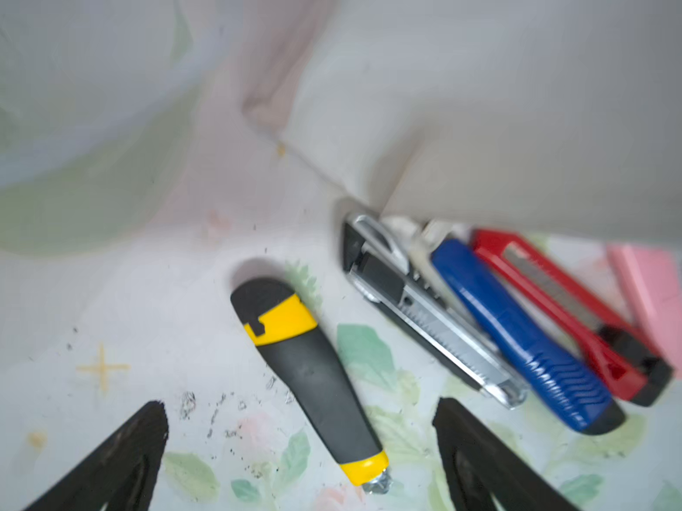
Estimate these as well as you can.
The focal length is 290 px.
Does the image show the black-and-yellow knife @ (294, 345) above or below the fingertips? In the image, the black-and-yellow knife @ (294, 345) is above the fingertips.
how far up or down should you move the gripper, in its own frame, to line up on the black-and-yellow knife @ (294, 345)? Move 3.6 cm down.
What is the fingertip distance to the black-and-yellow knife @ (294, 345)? I'd put it at 7.8 cm.
